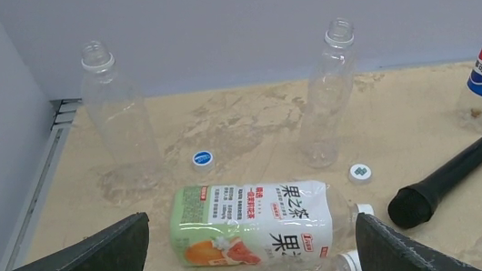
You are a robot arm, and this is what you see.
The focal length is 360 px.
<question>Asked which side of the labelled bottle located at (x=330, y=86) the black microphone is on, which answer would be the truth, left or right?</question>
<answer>right</answer>
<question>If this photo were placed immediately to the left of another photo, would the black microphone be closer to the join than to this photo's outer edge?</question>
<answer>yes</answer>
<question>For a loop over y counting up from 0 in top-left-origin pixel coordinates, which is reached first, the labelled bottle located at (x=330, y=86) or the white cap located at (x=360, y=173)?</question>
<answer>the labelled bottle</answer>
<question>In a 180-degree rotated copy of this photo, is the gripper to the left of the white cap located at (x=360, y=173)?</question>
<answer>no</answer>
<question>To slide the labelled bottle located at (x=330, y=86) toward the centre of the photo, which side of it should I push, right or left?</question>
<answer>right</answer>
